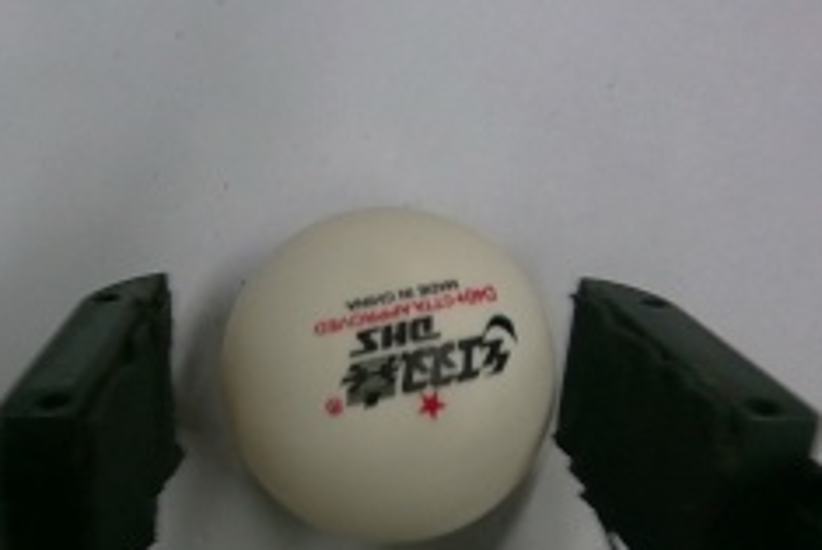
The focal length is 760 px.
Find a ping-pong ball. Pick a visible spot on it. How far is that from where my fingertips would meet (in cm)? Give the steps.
Where the fingertips would meet: at (365, 359), depth: about 11.4 cm
Ping-pong ball: at (386, 338), depth: about 7.5 cm
Ahead = object depth - fingertip depth = 7.5 - 11.4 = -3.9 cm
Right of the fingertips: about -0.1 cm
Down from the fingertips: about -0.5 cm
Distance = sqrt(ahead^2 + right^2 + down^2) = sqrt((-3.9)^2 + (-0.1)^2 + (-0.5)^2) = 3.9 cm
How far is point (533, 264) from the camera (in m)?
0.12
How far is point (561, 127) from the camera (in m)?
0.12
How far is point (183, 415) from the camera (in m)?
0.11
